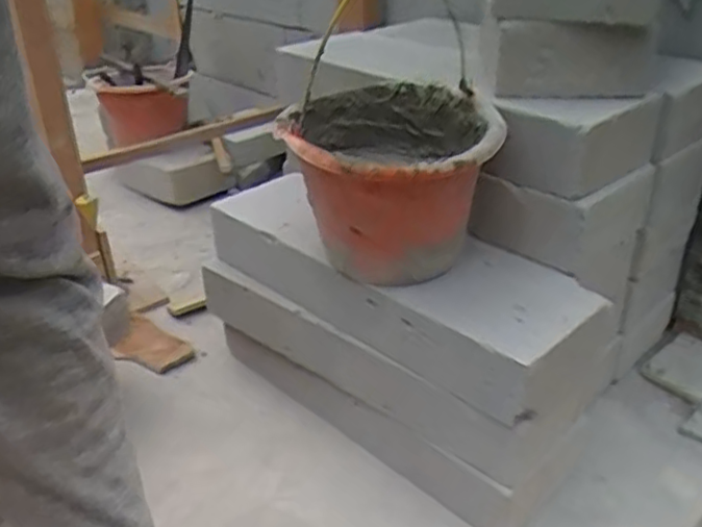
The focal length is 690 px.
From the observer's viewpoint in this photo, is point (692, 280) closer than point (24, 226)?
No

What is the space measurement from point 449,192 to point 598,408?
0.63m

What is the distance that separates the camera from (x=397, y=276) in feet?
2.95

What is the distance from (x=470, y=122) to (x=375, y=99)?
16.7cm

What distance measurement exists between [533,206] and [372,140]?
10.06 inches

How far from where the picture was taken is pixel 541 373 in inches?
29.84

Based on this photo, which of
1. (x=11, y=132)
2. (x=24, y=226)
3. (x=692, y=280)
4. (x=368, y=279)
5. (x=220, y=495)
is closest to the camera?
(x=11, y=132)

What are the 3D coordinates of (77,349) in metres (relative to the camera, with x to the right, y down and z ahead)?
(-0.137, 0.043, 0.346)

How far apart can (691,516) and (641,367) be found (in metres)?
0.32

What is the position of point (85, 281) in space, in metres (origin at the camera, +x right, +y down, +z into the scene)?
(-0.135, 0.009, 0.351)

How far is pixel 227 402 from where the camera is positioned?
1.20 m

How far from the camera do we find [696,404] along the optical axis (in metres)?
1.18

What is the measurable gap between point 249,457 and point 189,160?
1.03 metres

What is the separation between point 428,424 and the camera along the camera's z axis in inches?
37.38

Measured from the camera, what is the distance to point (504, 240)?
1013mm

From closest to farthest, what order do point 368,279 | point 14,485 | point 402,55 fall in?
point 14,485
point 368,279
point 402,55

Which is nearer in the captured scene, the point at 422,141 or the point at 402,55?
the point at 422,141

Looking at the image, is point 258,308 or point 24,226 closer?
point 24,226

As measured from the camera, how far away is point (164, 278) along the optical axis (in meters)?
1.54

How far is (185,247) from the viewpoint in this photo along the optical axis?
1.69 m

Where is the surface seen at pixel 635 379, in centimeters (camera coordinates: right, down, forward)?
(51.5, 21.0, 125.0)

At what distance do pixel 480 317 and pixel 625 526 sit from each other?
40.6 centimetres

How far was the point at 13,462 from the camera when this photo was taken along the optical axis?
335mm
